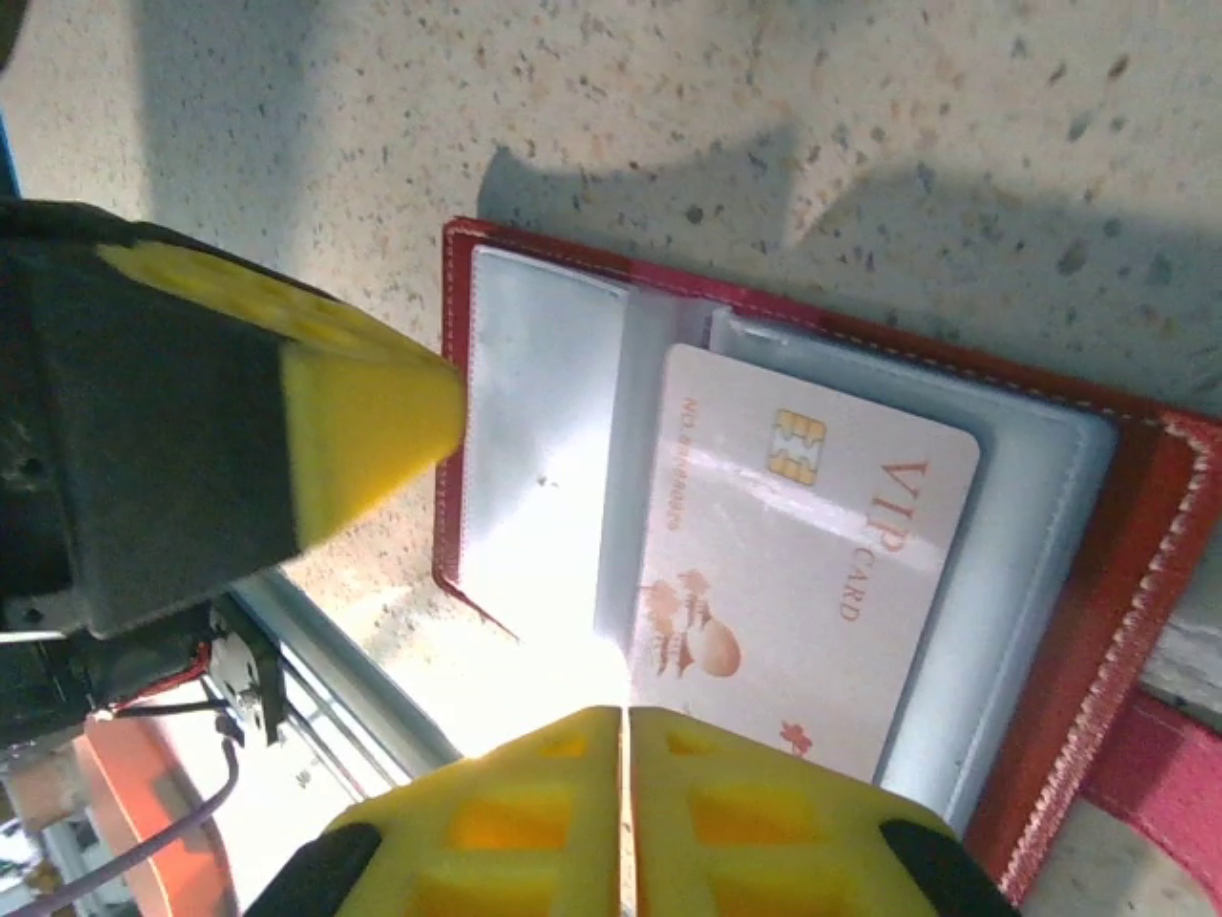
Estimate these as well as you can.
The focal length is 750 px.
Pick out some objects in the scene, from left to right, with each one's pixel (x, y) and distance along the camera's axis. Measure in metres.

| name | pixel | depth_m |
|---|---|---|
| white VIP card | [800, 533] | 0.128 |
| red leather card holder | [1159, 503] | 0.095 |

